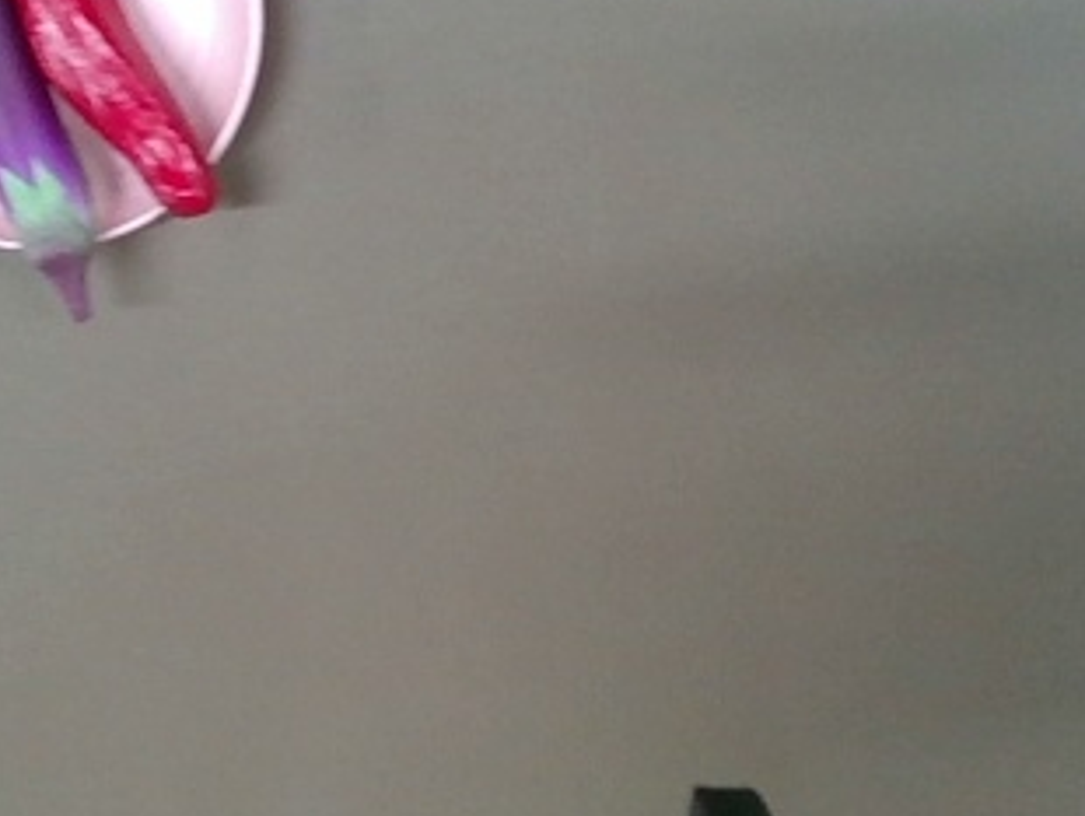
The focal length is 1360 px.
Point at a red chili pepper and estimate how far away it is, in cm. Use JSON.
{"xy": [89, 50], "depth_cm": 52.6}
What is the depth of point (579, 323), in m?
0.60
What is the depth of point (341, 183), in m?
0.58
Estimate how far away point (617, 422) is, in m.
0.61
